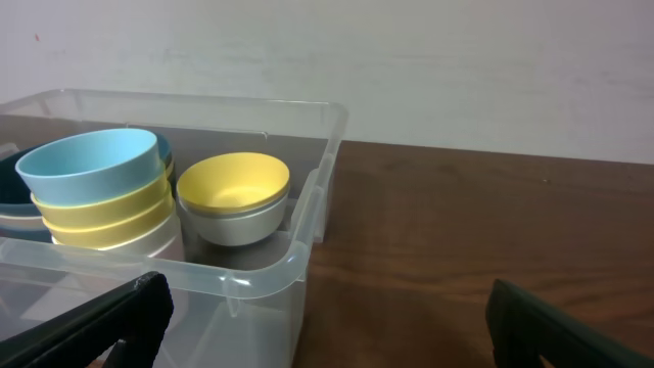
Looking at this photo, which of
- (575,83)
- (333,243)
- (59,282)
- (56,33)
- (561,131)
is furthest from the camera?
(56,33)

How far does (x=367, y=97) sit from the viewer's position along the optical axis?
570 mm

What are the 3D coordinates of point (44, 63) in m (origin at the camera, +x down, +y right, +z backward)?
(-0.243, -0.572, -0.672)

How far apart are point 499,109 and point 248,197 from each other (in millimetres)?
423

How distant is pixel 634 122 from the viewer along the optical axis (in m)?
0.509

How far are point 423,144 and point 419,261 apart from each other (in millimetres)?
296

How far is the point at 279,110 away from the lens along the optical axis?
15.11 inches

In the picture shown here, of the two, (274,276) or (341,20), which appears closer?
(274,276)

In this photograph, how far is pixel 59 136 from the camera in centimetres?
42.0

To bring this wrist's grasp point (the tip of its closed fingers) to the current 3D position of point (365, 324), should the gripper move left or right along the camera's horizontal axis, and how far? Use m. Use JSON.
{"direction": "right", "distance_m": 0.036}

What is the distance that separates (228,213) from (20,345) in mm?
249

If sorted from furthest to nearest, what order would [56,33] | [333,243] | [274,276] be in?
[56,33] > [333,243] > [274,276]

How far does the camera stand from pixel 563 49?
0.479 m

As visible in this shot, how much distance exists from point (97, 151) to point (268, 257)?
0.186m

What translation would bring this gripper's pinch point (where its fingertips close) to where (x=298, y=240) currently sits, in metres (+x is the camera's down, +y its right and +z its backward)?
(-0.004, -0.013, -0.083)

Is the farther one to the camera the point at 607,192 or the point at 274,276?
the point at 607,192

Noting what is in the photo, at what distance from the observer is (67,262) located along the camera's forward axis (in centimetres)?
17.3

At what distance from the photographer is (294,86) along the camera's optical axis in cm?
58.5

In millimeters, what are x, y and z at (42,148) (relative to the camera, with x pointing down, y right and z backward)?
(-22, -181, -211)

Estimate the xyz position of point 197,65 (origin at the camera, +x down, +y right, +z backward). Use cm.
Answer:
(-21.4, -23.1, -60.5)

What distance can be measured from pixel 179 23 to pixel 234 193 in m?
0.365

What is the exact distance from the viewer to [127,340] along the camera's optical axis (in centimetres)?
8.1

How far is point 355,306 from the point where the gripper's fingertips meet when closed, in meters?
0.221

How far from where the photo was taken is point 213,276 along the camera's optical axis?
0.520ft

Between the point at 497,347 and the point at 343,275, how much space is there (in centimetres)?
25.1

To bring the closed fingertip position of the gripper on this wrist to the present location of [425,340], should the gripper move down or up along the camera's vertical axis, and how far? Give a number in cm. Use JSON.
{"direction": "down", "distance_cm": 9.5}

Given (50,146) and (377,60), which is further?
(377,60)
